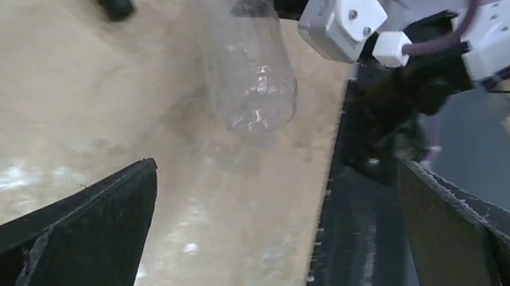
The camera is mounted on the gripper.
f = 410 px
For this frame, decide whether the end effector is aligned with the bottle located at (x=250, y=79) to within 2 inches. Answer yes or no. Answer: No
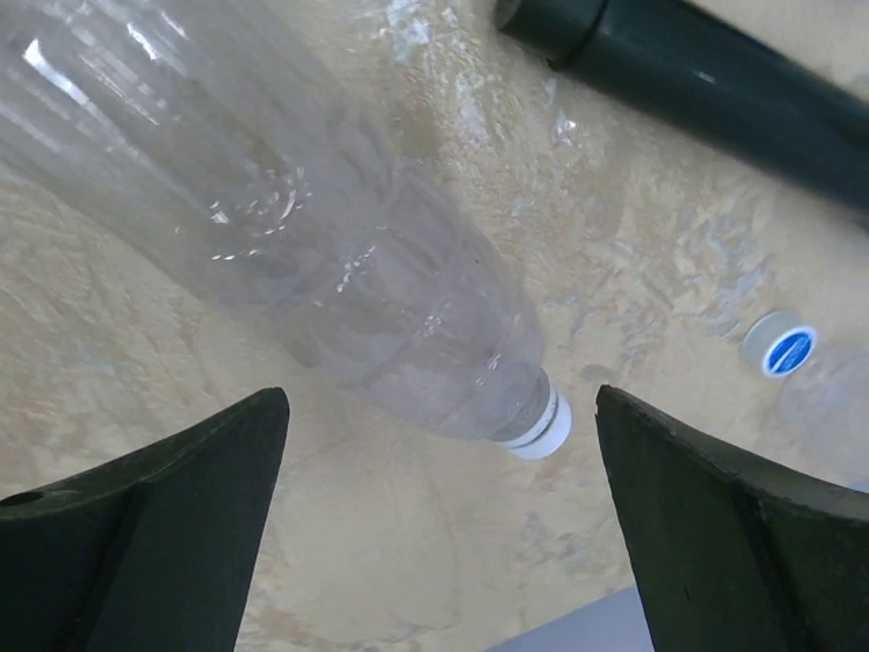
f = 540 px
For this frame, decide whether the end effector is aligned with the bottle located at (x=182, y=121) to within 2 inches. Answer yes or no. Answer: No
